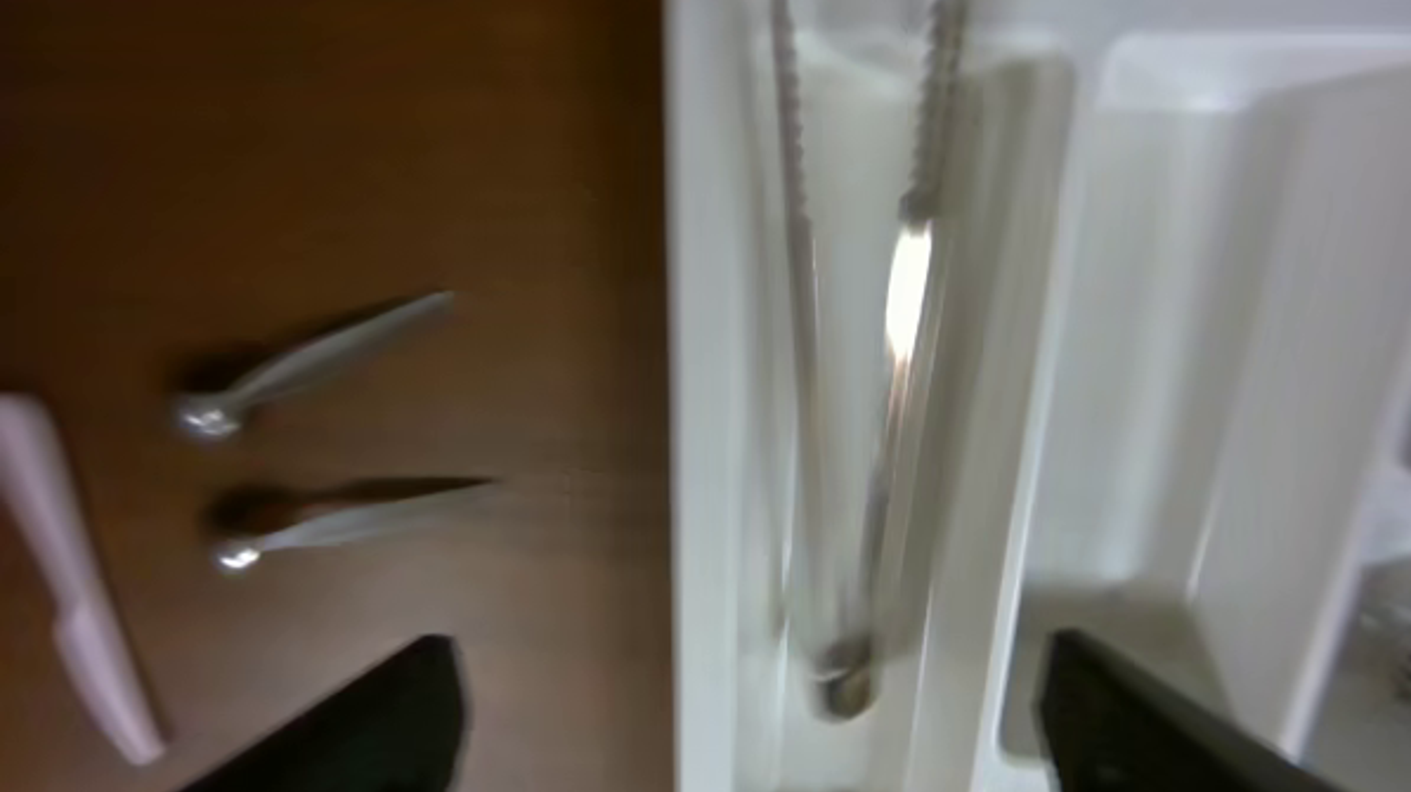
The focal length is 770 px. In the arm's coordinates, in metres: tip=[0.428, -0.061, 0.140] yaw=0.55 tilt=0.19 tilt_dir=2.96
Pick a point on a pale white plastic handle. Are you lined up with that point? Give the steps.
Pale white plastic handle: at (34, 471)
Where the gripper would land: (826, 349)
Gap right in the image ≈ -0.305 m
Gap up in the image ≈ -0.064 m
Image right, in the arm's axes = (cos(yaw), sin(yaw)) = (cos(0.55), sin(0.55)) = (0.853, 0.523)
Image up, in the arm's axes = (-sin(yaw), cos(yaw)) = (-0.523, 0.853)
Move = gap right * image right + gap up * image up = -0.305 * (0.853, 0.523) + (-0.064) * (-0.523, 0.853) = (-0.227, -0.214) m
New position = tip + move = (0.428, -0.061) + (-0.227, -0.214) = (0.201, -0.275) m
Length of the move = sqrt((-0.227)^2 + (-0.214)^2) = 0.312 m
Lined up (within 0.02 m)? 0.312 >= 0.02, so no
